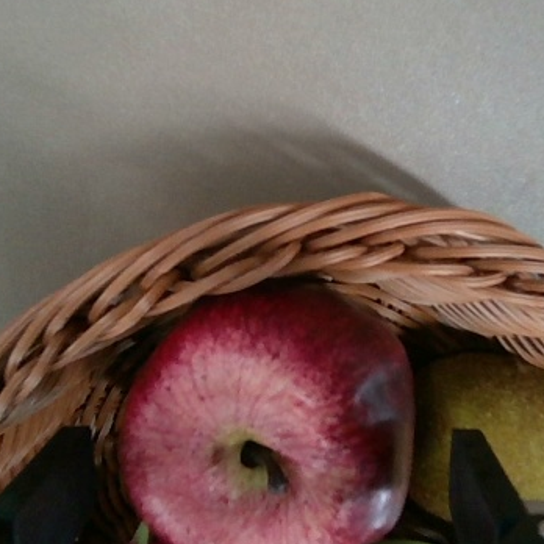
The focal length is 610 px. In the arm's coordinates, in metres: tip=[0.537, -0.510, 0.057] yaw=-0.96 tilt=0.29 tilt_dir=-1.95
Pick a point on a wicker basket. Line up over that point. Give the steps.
Wicker basket: pixel (449, 274)
Spot straight below the gripper: (271, 464)
Error right in the picture ≈ 0.047 m
Error up in the picture ≈ 0.053 m
Picture right, in the arm's axes = (cos(yaw), sin(yaw)) = (cos(-0.96), sin(-0.96)) = (0.574, -0.819)
Picture up, in the arm's axes = (-sin(yaw), cos(yaw)) = (0.819, 0.574)
Move = error right · picture right + error up · picture up = 0.047 · (0.574, -0.819) + 0.053 · (0.819, 0.574) = (0.070, -0.008) m
Goal = tip + move = (0.537, -0.510) + (0.070, -0.008) = (0.607, -0.518) m
Distance to move = √(0.070² + (-0.008)²) = 0.070 m
Lined up before the move (within 0.02 m)? 0.070 ≥ 0.02, so no
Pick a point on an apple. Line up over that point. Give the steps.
Apple: pixel (264, 446)
Spot straight below the gripper: (271, 464)
Error right in the picture ≈ -0.003 m
Error up in the picture ≈ 0.020 m
Picture right, in the arm's axes = (cos(yaw), sin(yaw)) = (cos(-0.96), sin(-0.96)) = (0.574, -0.819)
Picture up, in the arm's axes = (-sin(yaw), cos(yaw)) = (0.819, 0.574)
Move = error right · picture right + error up · picture up = -0.003 · (0.574, -0.819) + 0.020 · (0.819, 0.574) = (0.015, 0.014) m
Goal = tip + move = (0.537, -0.510) + (0.015, 0.014) = (0.552, -0.496) m
Distance to move = √(0.015² + 0.014²) = 0.021 m
Lined up before the move (within 0.02 m)? 0.021 ≥ 0.02, so no
